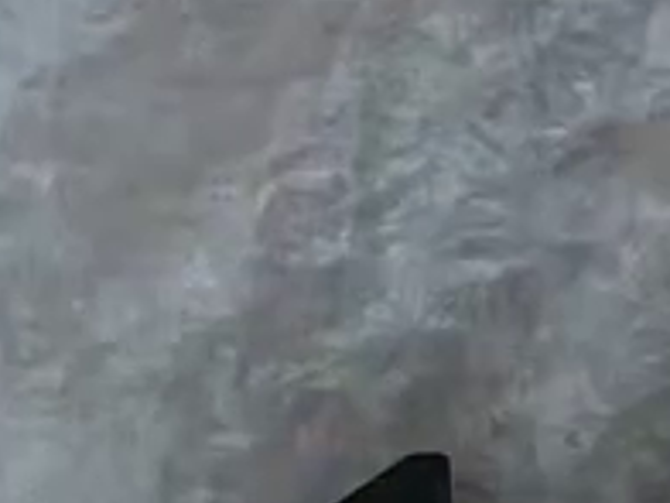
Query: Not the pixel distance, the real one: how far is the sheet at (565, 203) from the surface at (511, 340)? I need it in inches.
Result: Around 0.6 inches, point to point.
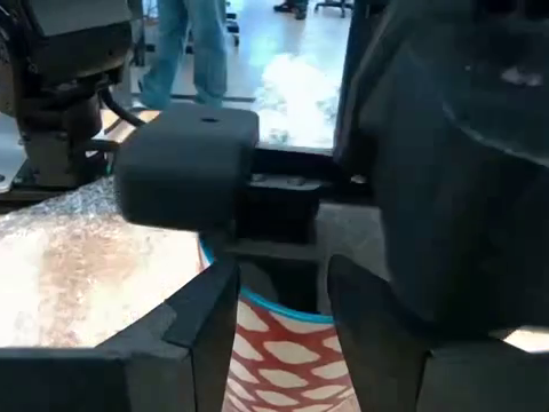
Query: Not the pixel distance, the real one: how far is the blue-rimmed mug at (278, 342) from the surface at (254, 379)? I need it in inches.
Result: Around 1.0 inches, point to point.
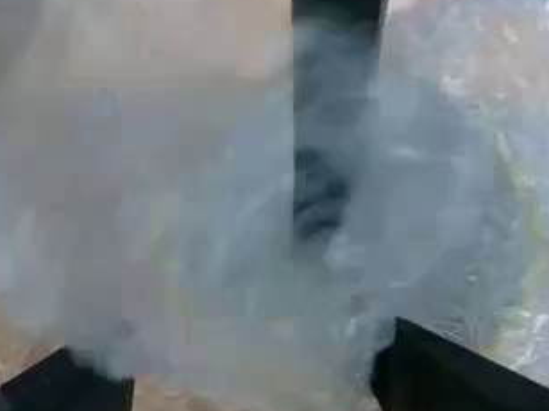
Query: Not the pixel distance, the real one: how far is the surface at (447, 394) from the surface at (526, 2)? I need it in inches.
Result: Around 12.0 inches, point to point.
